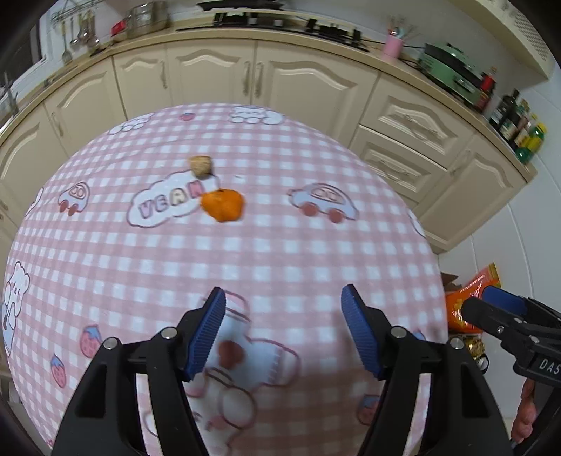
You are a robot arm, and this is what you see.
the orange peel seen at 223,208 width across: 4 centimetres
sensor-to-small brown nutshell-like scrap seen at 200,165 distance: 19 centimetres
